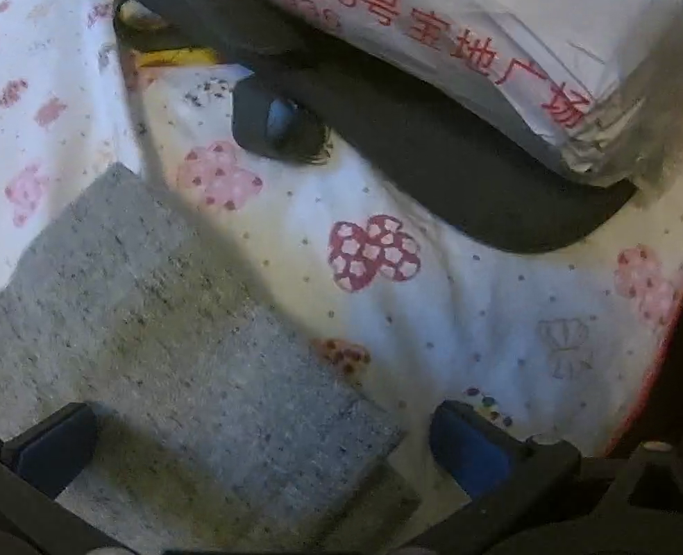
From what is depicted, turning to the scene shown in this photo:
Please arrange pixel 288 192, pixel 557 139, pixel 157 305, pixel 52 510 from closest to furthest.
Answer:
pixel 52 510
pixel 557 139
pixel 157 305
pixel 288 192

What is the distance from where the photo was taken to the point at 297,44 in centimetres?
17.2

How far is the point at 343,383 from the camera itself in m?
0.138

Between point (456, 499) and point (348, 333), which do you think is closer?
point (456, 499)

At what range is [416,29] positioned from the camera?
0.126m

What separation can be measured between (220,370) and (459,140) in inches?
4.03

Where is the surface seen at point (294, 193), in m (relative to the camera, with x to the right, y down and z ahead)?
(-0.016, -0.030, 0.181)

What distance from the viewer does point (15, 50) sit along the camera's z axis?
24.8 centimetres

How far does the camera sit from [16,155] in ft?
0.669

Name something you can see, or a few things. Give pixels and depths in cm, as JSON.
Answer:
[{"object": "pants", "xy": [177, 336], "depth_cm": 14.4}, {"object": "dark bag", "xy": [434, 148], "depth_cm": 16.2}]

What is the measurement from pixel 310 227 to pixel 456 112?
63mm

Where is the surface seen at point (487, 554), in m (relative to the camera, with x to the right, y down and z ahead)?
(0.020, 0.035, 0.057)

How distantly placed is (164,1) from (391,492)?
213 millimetres

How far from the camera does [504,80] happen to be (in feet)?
0.400

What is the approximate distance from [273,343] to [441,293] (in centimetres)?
5.4

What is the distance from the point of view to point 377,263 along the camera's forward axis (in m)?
0.166

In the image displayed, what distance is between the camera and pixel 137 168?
0.603 feet

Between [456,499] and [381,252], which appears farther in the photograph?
[381,252]
